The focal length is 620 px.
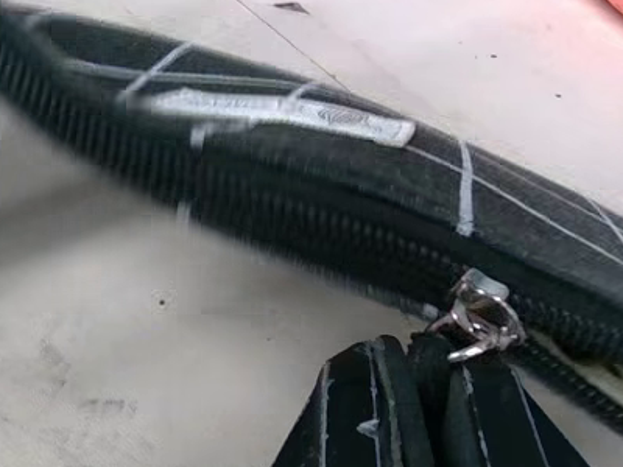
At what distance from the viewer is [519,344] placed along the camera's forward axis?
8.3cm

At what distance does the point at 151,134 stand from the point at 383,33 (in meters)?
0.20

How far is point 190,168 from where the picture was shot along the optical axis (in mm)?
77

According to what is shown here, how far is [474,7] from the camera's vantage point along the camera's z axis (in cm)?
27.9

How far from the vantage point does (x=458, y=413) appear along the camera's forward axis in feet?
0.23

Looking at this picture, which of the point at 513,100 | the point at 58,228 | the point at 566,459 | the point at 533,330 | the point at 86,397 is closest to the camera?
the point at 566,459

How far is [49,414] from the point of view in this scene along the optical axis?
0.14 m

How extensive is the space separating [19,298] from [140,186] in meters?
0.10

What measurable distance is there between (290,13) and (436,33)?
0.06 meters

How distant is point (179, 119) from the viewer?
7.9 cm

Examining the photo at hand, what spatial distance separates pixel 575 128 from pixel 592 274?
16.6cm

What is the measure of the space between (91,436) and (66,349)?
0.98 inches

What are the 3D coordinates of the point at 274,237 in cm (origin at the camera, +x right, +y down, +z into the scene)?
(-0.5, 0.1, 8.0)

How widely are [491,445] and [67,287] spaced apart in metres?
0.13

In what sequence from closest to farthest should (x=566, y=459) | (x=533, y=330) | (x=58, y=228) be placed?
(x=566, y=459) → (x=533, y=330) → (x=58, y=228)

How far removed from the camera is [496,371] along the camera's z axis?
76mm

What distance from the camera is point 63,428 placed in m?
0.14

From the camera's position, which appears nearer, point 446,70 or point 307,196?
point 307,196

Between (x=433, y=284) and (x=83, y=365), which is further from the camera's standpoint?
(x=83, y=365)

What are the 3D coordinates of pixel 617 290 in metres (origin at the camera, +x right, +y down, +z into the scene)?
(0.043, 0.008, 0.084)

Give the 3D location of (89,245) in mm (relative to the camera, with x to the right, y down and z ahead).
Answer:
(-62, 4, 176)

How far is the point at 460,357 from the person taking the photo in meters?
0.08

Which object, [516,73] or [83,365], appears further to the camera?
[516,73]
